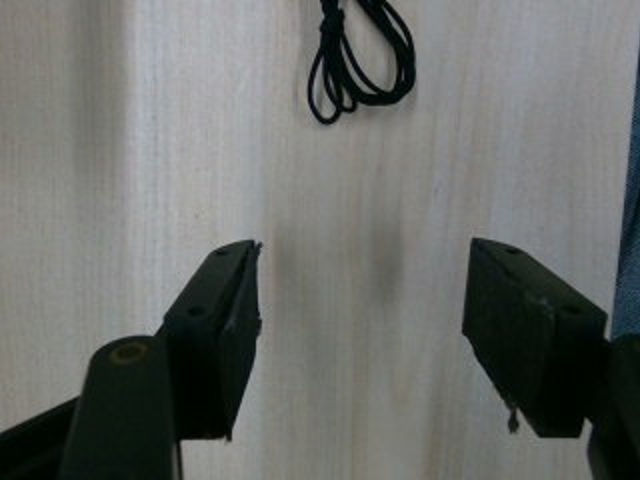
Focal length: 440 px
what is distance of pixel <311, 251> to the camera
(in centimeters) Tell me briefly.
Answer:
Roughly 13.1 cm from the viewpoint.
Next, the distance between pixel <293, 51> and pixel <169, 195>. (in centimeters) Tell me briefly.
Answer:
Roughly 5.5 cm.
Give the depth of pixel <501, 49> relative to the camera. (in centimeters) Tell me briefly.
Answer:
Depth: 12.5 cm.
